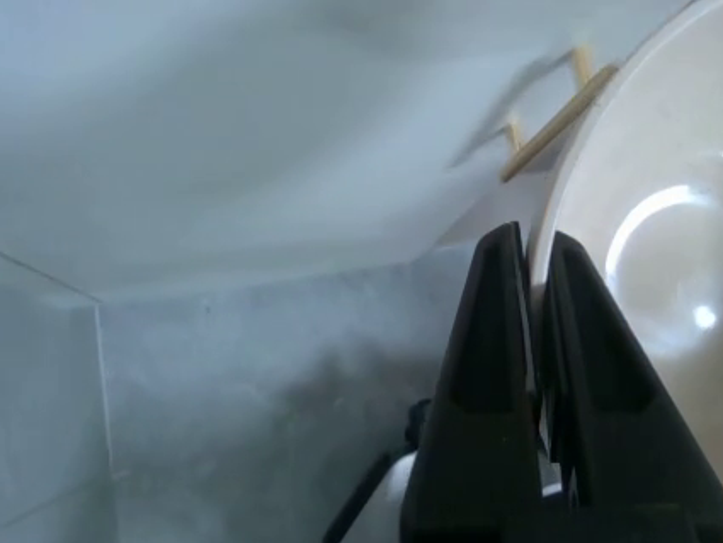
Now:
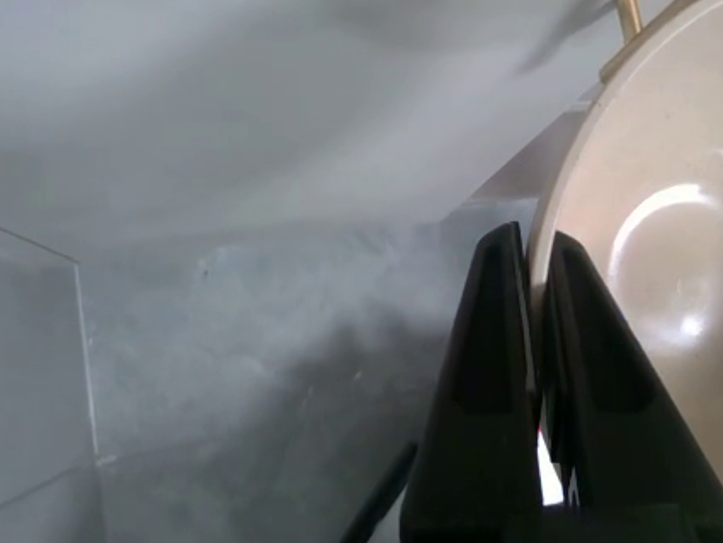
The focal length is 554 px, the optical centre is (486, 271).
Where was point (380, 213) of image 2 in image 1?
[358, 260]
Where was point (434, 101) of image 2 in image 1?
[389, 193]
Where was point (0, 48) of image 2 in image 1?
[114, 192]
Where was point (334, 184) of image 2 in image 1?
[318, 244]
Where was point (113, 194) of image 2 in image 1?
[151, 258]
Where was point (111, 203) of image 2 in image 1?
[148, 264]
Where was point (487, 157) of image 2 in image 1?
[441, 220]
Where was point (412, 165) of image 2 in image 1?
[380, 229]
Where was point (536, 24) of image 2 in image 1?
[451, 153]
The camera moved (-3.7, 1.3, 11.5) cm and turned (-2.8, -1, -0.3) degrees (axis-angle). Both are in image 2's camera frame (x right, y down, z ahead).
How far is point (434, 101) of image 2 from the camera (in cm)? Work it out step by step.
Match in image 1: (389, 193)
Lens distortion: small
With the camera's turn undone = (389, 193) rotated by (2.8, 1, 0.3) degrees = (399, 165)
Shift in y = 165 - 101 = 64 px
Pixels from centre = 165 - 271 = -106 px
Depth = (focal length · move down - pixels from centre · move ahead) / shift = (554 · 1.3 - (-106) · 11.5) / 64 = (720.2 - (-1219)) / 64 = 1939.2 / 64 = 30.3 cm
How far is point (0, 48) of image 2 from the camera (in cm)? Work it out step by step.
Match in image 1: (114, 192)
Lens distortion: small
With the camera's turn undone = (114, 192) rotated by (2.8, 1, 0.3) degrees = (125, 163)
Shift in x = 125 - 0 = 125 px
Pixels from centre = 125 - 486 = -361 px
Depth = (focal length · move right - pixels from centre · move ahead) / shift = (554 · (-3.7) - (-361) · 11.5) / 125 = (-2049.8 - (-4151.5)) / 125 = 2101.7 / 125 = 16.8 cm
